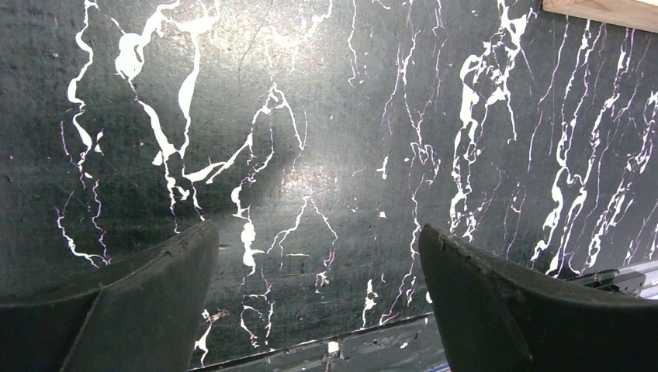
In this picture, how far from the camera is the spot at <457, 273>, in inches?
4.2 in

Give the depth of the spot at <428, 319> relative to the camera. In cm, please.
30.2 cm

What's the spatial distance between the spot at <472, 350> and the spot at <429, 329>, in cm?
23.2 cm

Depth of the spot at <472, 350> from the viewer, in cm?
9.7 cm

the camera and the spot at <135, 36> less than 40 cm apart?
yes

